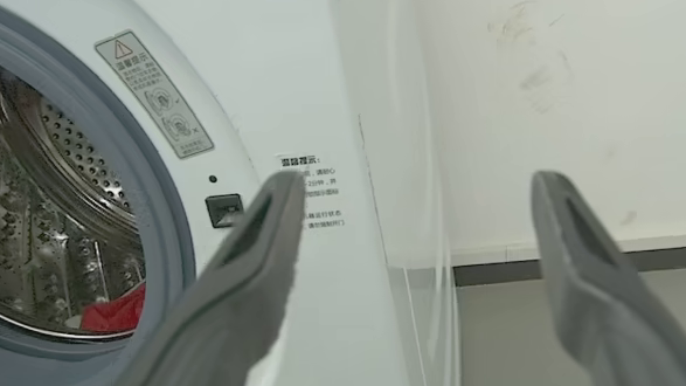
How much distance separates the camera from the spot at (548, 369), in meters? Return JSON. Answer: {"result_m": 0.836}
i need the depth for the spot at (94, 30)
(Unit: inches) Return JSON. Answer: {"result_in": 13.6}
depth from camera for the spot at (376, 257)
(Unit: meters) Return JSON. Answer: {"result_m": 0.354}
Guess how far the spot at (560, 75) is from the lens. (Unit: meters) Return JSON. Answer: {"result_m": 0.867}
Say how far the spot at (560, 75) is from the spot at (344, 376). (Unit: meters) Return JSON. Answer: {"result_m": 0.654}
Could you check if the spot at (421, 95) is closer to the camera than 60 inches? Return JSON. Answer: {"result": true}
